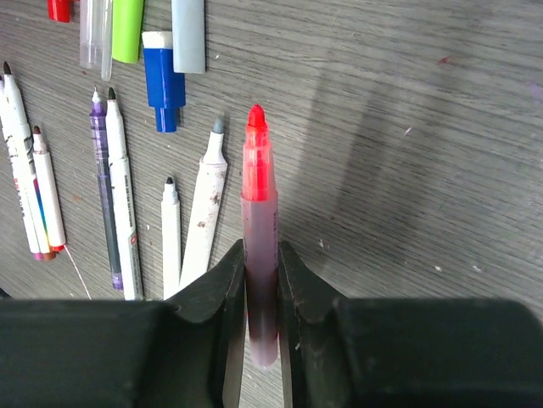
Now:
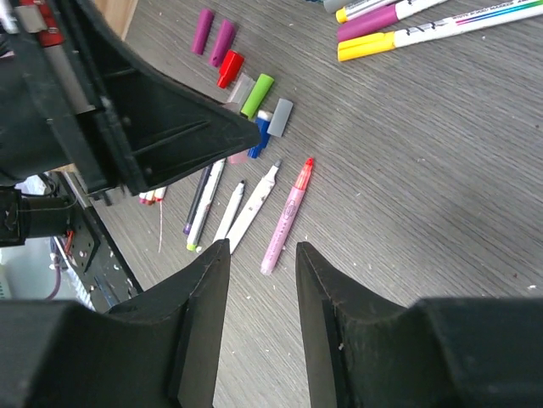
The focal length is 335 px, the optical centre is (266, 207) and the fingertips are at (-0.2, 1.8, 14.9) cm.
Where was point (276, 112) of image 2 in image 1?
[176, 24]
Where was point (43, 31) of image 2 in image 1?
out of view
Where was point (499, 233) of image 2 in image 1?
out of view
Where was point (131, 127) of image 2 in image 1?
out of view
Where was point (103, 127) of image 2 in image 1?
out of view
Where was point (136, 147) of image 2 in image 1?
out of view
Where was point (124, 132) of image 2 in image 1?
out of view
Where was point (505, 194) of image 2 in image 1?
out of view
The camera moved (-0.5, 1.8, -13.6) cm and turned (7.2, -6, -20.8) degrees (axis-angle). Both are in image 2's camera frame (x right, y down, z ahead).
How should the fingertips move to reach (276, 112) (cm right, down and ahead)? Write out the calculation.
Match in image 1: (176, 24)
Lens distortion: small
Corrected for the turn = (176, 24) rotated by (-7.2, 6, 20.8) degrees = (274, 64)
Disparity in y = 64 - 112 = -48 px
Pixels from centre = 64 - 207 = -143 px
Depth = (focal length * move down - pixels from centre * move ahead) / disparity = (335 * 1.8 - (-143) * (-13.6)) / (-48) = (603 - 1944.8) / (-48) = -1341.8 / (-48) = 28.0 cm
Right of the camera = (x - centre x) * depth / focal length = (276 - 266) * 28.0 / 335 = 0.8 cm
Down from the camera = (y - centre y) * depth / focal length = (112 - 207) * 28.0 / 335 = -7.9 cm
Offset = (right, down, depth) - fingertips = (0.8, -7.9, 28.0) - (-0.2, 1.8, 14.9) = (1.0, -9.7, 13.1) cm
Is that point where the fingertips would close? no
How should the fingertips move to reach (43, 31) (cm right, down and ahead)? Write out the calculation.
Match in image 1: out of view, so can't triangulate
Depth ~ 13.5 cm
Right of the camera ~ -9.1 cm
Down from the camera ~ -7.2 cm
Offset = (right, down, depth) - fingertips = (-9.1, -7.2, 13.5) - (-0.2, 1.8, 14.9) = (-8.9, -9.0, -1.4) cm
Is that point where the fingertips would close? no
